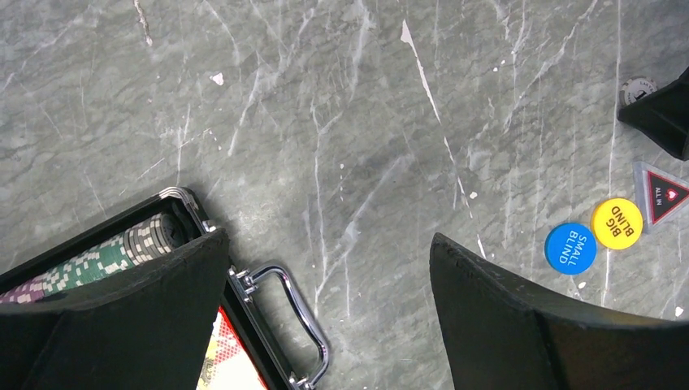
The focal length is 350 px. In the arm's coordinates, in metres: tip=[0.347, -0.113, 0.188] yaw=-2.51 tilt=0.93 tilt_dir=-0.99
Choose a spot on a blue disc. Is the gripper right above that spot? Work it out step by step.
Blue disc: pixel (570, 241)
Spot straight below the gripper: (322, 223)
Gap right in the picture: about 0.238 m
Gap up in the picture: about -0.014 m
Picture right, in the arm's axes = (cos(yaw), sin(yaw)) = (cos(-2.51), sin(-2.51)) = (-0.807, -0.590)
Picture up, in the arm's axes = (-sin(yaw), cos(yaw)) = (0.590, -0.807)
Move = gap right * picture right + gap up * picture up = 0.238 * (-0.807, -0.590) + (-0.014) * (0.590, -0.807) = (-0.200, -0.129) m
Goal = tip + move = (0.347, -0.113) + (-0.200, -0.129) = (0.147, -0.242) m
Length of the move = sqrt((-0.200)^2 + (-0.129)^2) = 0.238 m
Lined up (within 0.02 m)? 0.238 >= 0.02, so no
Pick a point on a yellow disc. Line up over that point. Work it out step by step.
Yellow disc: pixel (616, 219)
Spot straight below the gripper: (322, 223)
Gap right in the picture: about 0.284 m
Gap up in the picture: about 0.008 m
Picture right, in the arm's axes = (cos(yaw), sin(yaw)) = (cos(-2.51), sin(-2.51)) = (-0.807, -0.590)
Picture up, in the arm's axes = (-sin(yaw), cos(yaw)) = (0.590, -0.807)
Move = gap right * picture right + gap up * picture up = 0.284 * (-0.807, -0.590) + 0.008 * (0.590, -0.807) = (-0.224, -0.174) m
Goal = tip + move = (0.347, -0.113) + (-0.224, -0.174) = (0.123, -0.287) m
Length of the move = sqrt((-0.224)^2 + (-0.174)^2) = 0.284 m
Lined up to begin with (within 0.02 m)? 0.284 >= 0.02, so no
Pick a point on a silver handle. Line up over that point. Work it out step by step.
Silver handle: pixel (249, 278)
Spot straight below the gripper: (322, 223)
Gap right in the picture: about -0.060 m
Gap up in the picture: about -0.045 m
Picture right, in the arm's axes = (cos(yaw), sin(yaw)) = (cos(-2.51), sin(-2.51)) = (-0.807, -0.590)
Picture up, in the arm's axes = (-sin(yaw), cos(yaw)) = (0.590, -0.807)
Move = gap right * picture right + gap up * picture up = -0.060 * (-0.807, -0.590) + (-0.045) * (0.590, -0.807) = (0.022, 0.072) m
Goal = tip + move = (0.347, -0.113) + (0.022, 0.072) = (0.369, -0.041) m
Length of the move = sqrt(0.022^2 + 0.072^2) = 0.075 m
Lined up to begin with (within 0.02 m)? 0.075 >= 0.02, so no
